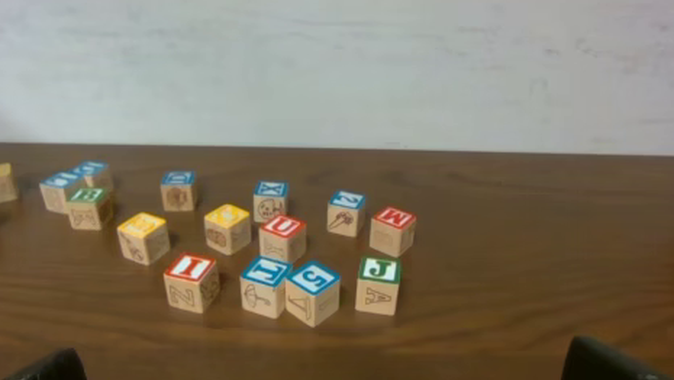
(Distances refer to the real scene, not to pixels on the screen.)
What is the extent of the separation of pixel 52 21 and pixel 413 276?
50.3 cm

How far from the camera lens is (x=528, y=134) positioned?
24.85 inches

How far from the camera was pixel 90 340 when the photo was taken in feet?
1.019

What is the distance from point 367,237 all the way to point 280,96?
0.804 feet

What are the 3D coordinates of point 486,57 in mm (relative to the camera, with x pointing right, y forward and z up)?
(180, 585, 159)

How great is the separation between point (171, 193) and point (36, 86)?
27.8 cm

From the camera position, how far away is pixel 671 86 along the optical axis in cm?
61.2

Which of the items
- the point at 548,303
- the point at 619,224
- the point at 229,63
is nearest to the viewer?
the point at 548,303

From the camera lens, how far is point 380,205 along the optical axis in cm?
49.5

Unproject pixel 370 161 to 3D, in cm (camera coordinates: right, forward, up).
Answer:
(4.1, 59.2, 3.4)

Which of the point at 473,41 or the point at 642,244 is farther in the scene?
the point at 473,41

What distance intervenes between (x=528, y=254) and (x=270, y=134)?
0.346m

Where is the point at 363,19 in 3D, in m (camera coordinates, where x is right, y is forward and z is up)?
(0.030, 0.559, 0.197)

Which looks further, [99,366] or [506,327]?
[506,327]

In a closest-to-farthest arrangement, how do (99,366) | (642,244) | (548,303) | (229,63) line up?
(99,366)
(548,303)
(642,244)
(229,63)

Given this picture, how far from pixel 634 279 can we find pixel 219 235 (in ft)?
1.151

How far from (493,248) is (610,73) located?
1.067 ft

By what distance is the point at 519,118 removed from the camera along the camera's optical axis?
62.0 centimetres

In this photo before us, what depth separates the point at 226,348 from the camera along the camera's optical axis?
0.310 m

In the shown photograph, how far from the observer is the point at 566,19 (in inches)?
22.48

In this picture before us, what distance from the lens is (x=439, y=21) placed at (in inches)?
22.20

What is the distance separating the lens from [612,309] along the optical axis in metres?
0.363

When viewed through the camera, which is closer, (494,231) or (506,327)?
(506,327)
